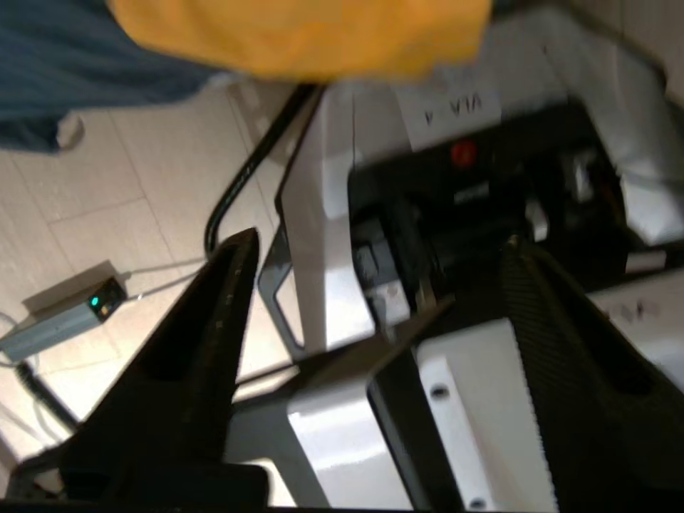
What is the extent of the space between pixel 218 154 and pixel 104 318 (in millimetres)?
423

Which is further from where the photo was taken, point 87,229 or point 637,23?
point 87,229

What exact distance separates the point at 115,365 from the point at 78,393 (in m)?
0.15

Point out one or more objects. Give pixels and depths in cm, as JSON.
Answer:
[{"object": "grey power box", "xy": [60, 320], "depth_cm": 95.8}]

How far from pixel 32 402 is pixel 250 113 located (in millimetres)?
959

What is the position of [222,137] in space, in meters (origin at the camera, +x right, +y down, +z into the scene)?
(-0.218, -0.218, 0.848)

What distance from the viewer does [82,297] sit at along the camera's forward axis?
960 mm

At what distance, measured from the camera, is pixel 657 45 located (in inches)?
30.18

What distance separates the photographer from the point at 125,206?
91.2 cm

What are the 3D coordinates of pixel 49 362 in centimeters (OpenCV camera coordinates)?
(-70.6, 25.5, 110.5)

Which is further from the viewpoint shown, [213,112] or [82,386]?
[82,386]

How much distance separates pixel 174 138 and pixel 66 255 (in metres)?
0.36

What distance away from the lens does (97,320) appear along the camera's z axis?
37.23 inches

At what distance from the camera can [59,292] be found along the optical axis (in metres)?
1.01

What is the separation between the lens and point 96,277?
3.254 feet

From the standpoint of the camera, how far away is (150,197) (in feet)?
2.96

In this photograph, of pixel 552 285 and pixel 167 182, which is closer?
pixel 552 285

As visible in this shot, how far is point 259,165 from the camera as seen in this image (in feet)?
2.84
